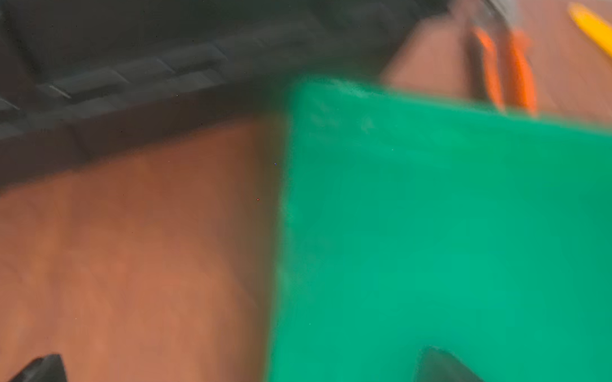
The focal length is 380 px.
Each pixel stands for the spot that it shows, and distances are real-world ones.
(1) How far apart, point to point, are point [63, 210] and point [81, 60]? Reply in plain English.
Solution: Around 13.2cm.
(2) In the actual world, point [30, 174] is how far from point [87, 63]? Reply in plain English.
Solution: approx 12.8cm
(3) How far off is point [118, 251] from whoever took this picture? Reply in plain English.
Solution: 26.8cm or so.
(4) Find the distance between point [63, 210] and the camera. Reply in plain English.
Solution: Depth: 26.8cm.
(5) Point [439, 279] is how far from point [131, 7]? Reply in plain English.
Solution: My estimate is 27.1cm.
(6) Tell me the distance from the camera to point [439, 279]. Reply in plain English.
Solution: 30.8cm from the camera.
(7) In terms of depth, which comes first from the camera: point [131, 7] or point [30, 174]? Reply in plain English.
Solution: Point [131, 7], by the look of it.
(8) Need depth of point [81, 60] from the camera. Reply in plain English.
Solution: 18.5cm or so.
